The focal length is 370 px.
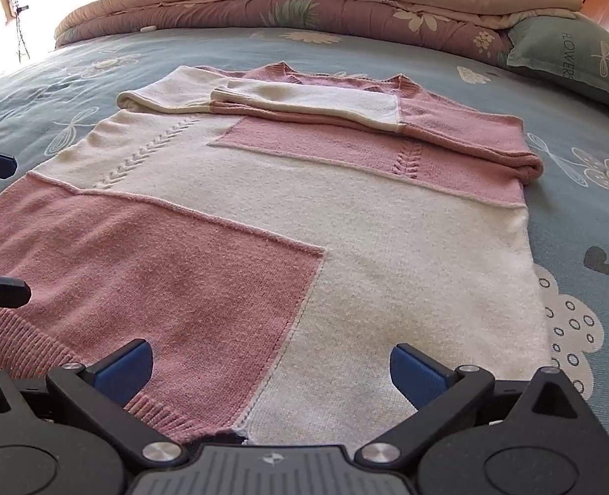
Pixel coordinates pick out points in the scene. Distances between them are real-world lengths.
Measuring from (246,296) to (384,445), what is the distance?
0.471 ft

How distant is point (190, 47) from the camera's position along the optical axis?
709 millimetres

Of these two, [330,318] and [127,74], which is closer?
[330,318]

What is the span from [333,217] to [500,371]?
14.4cm

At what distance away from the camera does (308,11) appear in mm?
875

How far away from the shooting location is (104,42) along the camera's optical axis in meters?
0.888

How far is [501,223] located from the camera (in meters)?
0.251

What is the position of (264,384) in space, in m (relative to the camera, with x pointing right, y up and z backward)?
(-0.017, -0.061, -0.157)

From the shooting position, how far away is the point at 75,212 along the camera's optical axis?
24.2 cm

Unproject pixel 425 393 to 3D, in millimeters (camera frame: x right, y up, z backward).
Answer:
(38, -45, -106)

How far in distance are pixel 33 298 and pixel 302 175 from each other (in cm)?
21.2

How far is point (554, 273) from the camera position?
0.727ft

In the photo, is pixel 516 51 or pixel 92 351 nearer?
pixel 92 351

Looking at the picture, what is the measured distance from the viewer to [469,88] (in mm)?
547

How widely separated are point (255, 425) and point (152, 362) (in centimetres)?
5.2

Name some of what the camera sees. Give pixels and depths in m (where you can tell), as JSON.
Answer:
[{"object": "green pillow", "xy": [583, 56]}, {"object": "rolled quilt", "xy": [286, 2], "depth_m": 0.883}, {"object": "bed", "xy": [608, 195]}]

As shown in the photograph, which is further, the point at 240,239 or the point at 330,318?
the point at 240,239

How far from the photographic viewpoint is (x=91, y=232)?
228mm
